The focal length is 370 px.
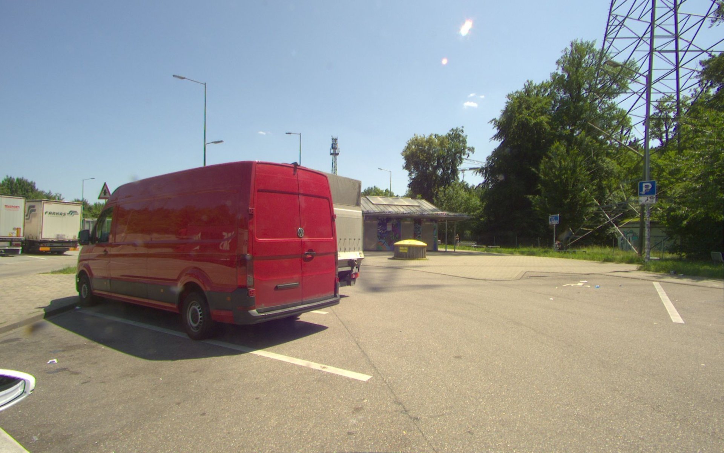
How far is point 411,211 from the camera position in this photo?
29222 millimetres

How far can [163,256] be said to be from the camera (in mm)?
5992

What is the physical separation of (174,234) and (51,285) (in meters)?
7.13

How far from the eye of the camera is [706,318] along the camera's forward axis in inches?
268

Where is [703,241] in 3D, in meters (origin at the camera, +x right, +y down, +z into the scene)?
(22.57, 0.49, 24.50)

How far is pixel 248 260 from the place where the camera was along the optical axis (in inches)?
191

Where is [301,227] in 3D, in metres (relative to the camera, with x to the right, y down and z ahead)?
(-0.92, -0.09, 5.56)

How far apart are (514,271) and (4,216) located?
31.7 m

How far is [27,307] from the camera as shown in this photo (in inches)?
290

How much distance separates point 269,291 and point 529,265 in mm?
16756

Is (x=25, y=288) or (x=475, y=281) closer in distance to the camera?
(x=25, y=288)

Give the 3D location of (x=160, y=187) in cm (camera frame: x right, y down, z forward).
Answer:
(-349, -76, 638)

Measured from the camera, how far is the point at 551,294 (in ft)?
31.5

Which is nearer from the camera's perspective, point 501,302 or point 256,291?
point 256,291

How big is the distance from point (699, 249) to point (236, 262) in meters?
32.6

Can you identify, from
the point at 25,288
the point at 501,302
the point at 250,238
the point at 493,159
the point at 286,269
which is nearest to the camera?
the point at 250,238

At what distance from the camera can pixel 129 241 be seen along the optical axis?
6.87 meters

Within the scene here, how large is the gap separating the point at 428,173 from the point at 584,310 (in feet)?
188

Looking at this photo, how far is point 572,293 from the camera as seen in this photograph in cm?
976

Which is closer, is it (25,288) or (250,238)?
(250,238)

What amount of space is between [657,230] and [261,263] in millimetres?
41970

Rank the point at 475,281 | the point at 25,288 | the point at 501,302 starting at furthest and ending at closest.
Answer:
the point at 475,281 > the point at 25,288 > the point at 501,302

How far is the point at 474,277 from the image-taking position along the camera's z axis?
13770 millimetres
